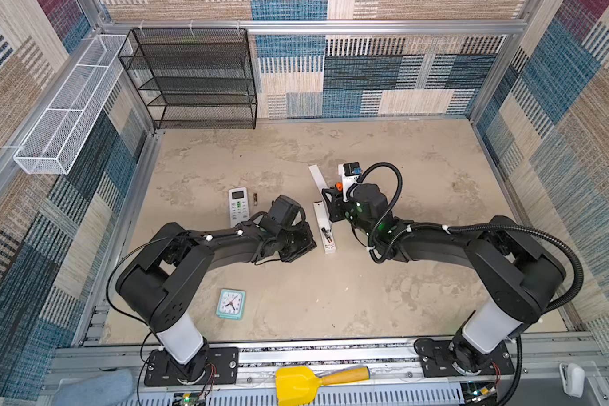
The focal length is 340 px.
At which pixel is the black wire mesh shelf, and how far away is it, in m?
(187, 78), 1.129 m
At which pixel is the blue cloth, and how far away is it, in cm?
(96, 390), 68.5 cm
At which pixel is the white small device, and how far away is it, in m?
(573, 377), 0.704 m
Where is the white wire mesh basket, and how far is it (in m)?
(51, 148), 0.709 m
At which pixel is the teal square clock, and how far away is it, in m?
(231, 302), 0.816 m
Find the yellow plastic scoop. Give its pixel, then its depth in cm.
(296, 387), 71.2 cm
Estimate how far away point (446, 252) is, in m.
0.57
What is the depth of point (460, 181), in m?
1.07
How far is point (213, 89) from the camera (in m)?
1.17
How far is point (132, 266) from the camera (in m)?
0.48
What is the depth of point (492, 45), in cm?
106.8
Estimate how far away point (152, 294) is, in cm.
46.1
